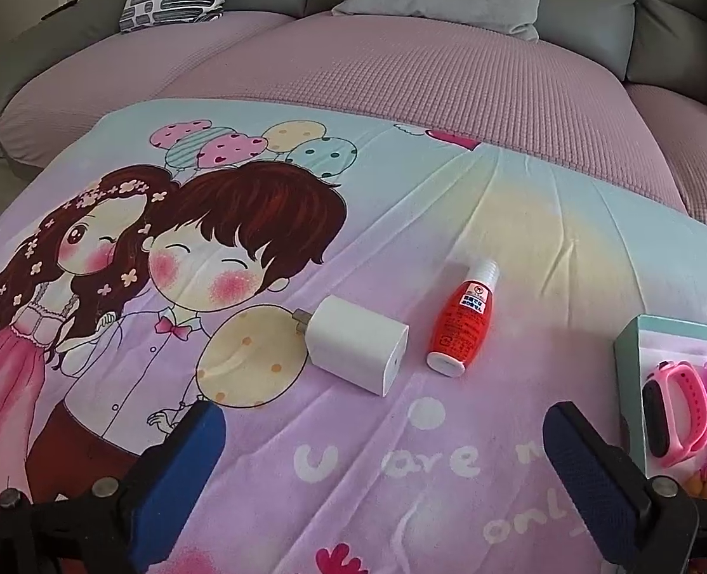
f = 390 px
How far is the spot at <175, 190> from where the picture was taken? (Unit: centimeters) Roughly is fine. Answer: Looks like 29 centimeters.
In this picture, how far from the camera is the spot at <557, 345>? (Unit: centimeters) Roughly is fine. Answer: Maybe 20 centimeters.
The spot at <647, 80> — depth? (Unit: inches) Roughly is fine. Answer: I'd estimate 24 inches.
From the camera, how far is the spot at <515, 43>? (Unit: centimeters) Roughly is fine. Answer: I'd say 55 centimeters.
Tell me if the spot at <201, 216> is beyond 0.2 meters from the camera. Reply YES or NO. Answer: YES.
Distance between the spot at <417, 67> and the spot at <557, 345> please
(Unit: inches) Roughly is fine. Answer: Just about 16 inches.
